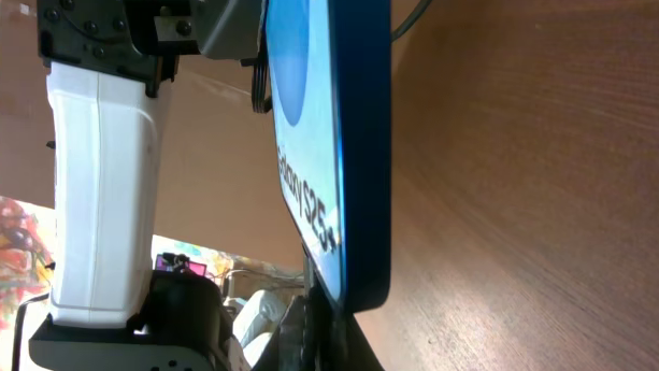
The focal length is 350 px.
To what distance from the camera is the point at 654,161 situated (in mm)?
271

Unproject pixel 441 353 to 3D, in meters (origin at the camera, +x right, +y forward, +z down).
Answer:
(0.136, 0.422, 0.204)

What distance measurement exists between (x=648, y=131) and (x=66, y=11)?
0.410m

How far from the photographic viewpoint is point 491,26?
495mm

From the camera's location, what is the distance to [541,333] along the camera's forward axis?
31.6 cm

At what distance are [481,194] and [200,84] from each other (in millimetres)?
579

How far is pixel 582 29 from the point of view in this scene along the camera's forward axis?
0.360 meters

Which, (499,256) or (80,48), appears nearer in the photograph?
(80,48)

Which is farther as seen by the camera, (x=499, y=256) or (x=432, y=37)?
(x=432, y=37)

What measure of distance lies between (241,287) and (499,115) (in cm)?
208.4

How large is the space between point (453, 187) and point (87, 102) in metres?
0.423

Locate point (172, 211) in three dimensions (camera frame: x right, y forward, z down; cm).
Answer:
(-35.7, 78.8, 5.9)

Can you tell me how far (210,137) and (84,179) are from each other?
555 mm

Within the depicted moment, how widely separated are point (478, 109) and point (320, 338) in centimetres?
46.6

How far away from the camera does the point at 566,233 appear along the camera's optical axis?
1.047ft

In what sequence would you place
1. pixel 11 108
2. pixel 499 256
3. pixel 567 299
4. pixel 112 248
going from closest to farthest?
pixel 112 248 → pixel 567 299 → pixel 499 256 → pixel 11 108

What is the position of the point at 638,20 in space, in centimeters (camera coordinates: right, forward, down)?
(27.4, 31.1, -14.6)

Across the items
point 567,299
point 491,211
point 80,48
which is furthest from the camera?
point 491,211

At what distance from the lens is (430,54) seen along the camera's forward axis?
637 mm

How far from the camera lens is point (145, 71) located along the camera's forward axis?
0.205m

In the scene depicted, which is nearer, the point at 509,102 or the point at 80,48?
the point at 80,48

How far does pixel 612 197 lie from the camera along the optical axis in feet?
0.957

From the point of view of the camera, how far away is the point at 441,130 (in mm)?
546
